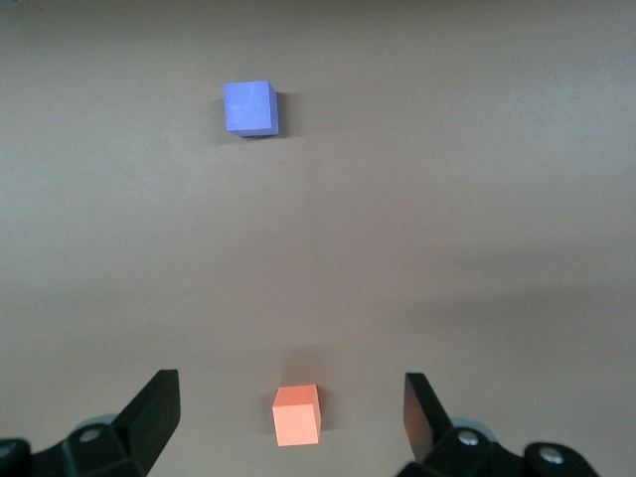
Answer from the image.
Operator: Looking at this frame, should the TCP go left to align with the blue block?
Robot: Yes.
Operator: Quick one: depth of the blue block?
Robot: Approx. 50 cm.
Operator: gripper cam: up or down to line up with the blue block?
Robot: Up.
